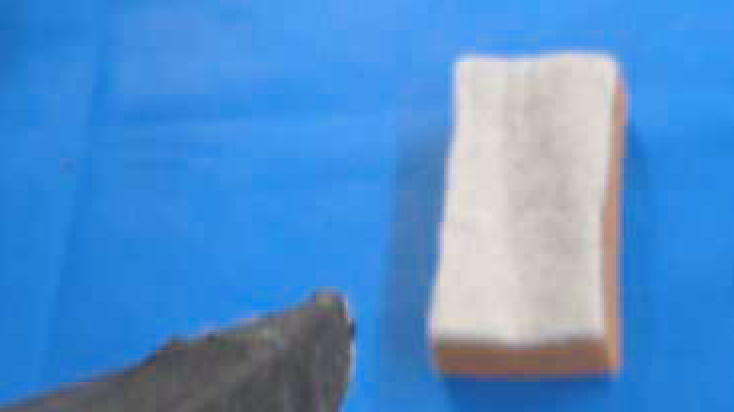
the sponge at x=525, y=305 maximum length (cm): 10.9
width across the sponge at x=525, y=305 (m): 0.056
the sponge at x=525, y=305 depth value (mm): 389
